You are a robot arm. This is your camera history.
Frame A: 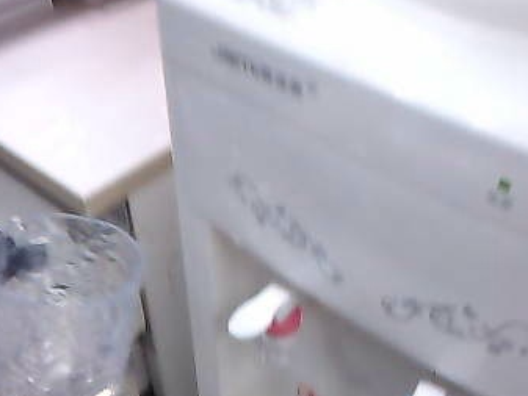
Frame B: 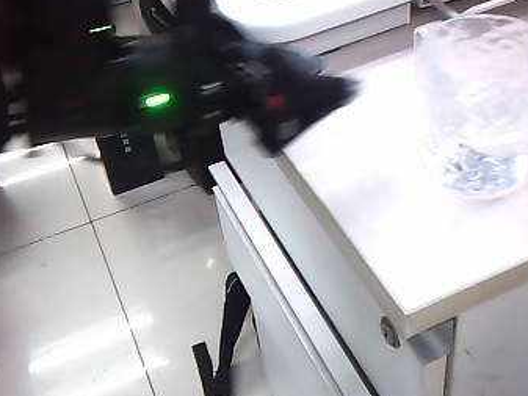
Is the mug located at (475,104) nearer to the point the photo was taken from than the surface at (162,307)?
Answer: Yes.
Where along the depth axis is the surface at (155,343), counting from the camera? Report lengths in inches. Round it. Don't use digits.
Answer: Fifty-four inches.
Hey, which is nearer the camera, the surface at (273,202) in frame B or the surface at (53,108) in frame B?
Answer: The surface at (53,108) in frame B.
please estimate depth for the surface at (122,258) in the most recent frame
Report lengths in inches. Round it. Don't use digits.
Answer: Sixty inches.
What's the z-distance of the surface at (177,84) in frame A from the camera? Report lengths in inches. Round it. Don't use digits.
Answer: Fifteen inches.
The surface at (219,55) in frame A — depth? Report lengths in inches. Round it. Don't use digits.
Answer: Fourteen inches.
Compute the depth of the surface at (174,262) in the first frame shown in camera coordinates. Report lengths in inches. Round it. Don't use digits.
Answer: Twenty-six inches.
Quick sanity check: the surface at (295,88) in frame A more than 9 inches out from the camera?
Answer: Yes.
